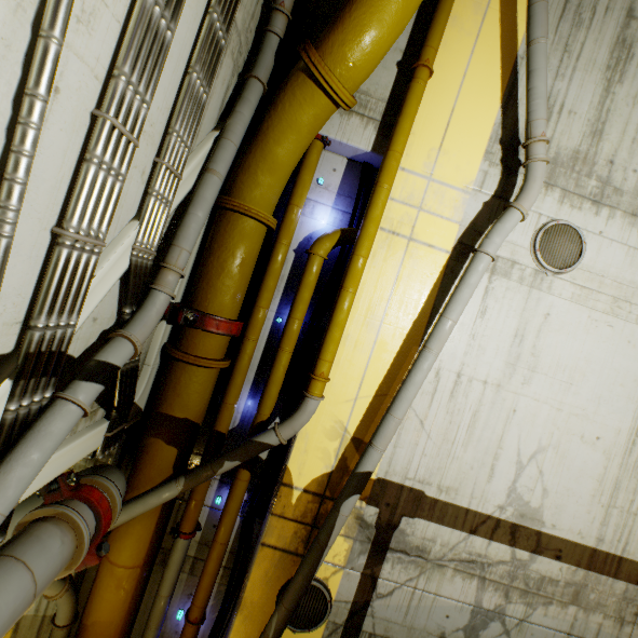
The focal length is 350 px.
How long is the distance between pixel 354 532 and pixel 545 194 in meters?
5.86

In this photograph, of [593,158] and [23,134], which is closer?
[23,134]

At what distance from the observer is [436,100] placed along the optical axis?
16.5 feet

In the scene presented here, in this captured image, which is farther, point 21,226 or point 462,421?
point 462,421

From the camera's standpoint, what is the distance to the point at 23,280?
2.27 meters

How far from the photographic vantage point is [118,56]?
239cm

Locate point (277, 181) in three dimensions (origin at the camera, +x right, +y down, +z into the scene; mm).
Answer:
(-580, -1950, 4838)

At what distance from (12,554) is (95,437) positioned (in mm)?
1295

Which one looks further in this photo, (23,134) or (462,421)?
(462,421)

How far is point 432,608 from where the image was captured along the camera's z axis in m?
5.38

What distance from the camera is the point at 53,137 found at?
6.92 ft

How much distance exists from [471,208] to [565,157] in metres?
1.66

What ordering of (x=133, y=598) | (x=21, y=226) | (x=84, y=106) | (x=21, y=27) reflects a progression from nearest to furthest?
(x=21, y=27), (x=21, y=226), (x=84, y=106), (x=133, y=598)

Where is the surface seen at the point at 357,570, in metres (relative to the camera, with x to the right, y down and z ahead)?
(0.59, 3.77, 5.30)

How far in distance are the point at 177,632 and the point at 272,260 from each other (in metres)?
6.10

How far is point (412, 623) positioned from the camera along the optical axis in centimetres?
537

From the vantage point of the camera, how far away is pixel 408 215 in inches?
201

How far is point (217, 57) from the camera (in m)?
3.53

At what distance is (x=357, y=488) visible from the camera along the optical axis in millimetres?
4718

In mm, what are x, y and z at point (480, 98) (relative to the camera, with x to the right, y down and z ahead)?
(2424, -3303, 5072)

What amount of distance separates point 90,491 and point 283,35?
5858 mm

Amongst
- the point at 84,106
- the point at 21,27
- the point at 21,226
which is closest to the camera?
the point at 21,27

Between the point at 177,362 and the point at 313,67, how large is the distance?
4.16 metres
